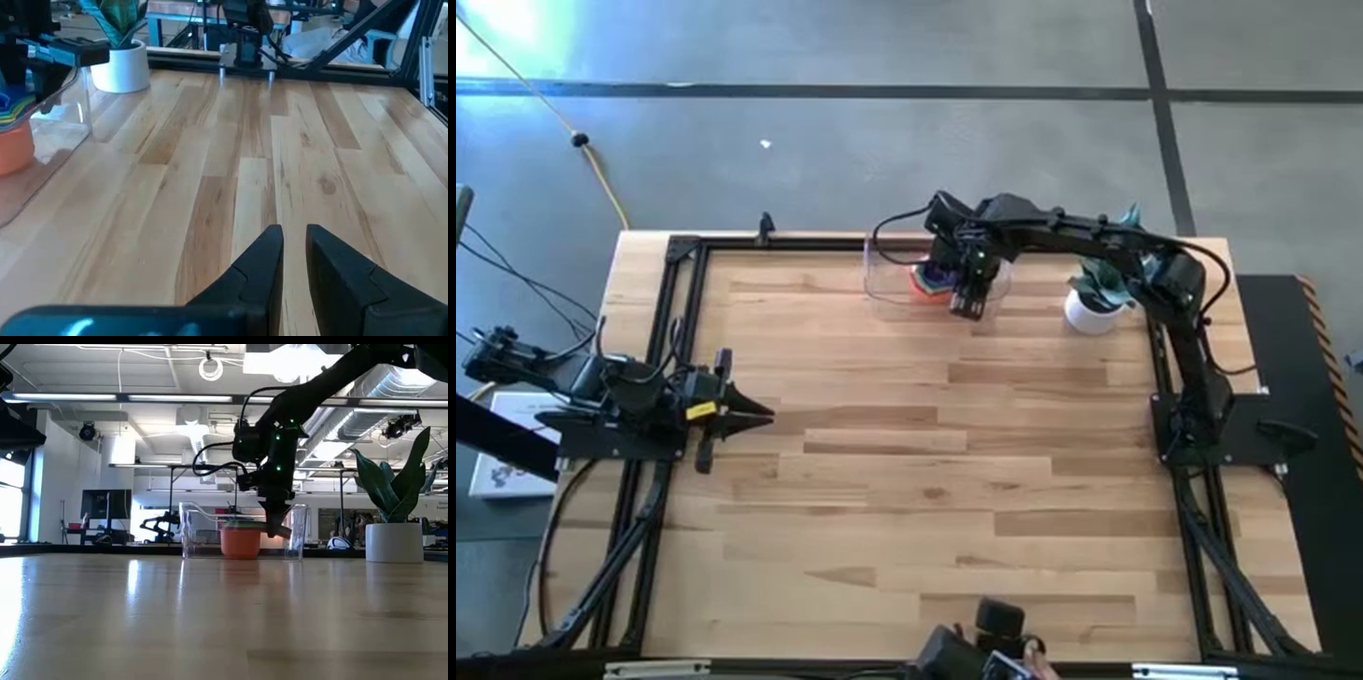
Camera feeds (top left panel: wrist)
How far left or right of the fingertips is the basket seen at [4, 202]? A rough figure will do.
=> Looks like 28 cm left.
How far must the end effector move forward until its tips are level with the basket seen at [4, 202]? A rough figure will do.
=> About 20 cm, forward only.
